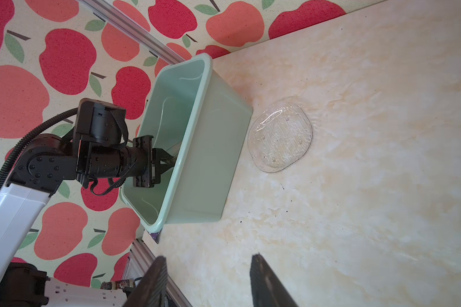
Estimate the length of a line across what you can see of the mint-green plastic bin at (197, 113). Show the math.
Actual size ≈ 29.6 cm
Opposite edges: (164, 224), (212, 68)
Size in pixels = √((212 - 164)² + (224 - 68)²) = 163 px
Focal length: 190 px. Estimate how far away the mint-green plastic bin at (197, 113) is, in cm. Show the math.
Depth = focal length × actual size / size in pixels = 190 × 29.6 / 163 = 34.5 cm
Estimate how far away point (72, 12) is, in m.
0.593
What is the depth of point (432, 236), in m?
0.246
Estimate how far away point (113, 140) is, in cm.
32.6
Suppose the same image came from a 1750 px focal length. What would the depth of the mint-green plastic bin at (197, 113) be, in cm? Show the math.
Depth = focal length × actual size / size in pixels = 1750 × 29.6 / 163 = 317.8 cm
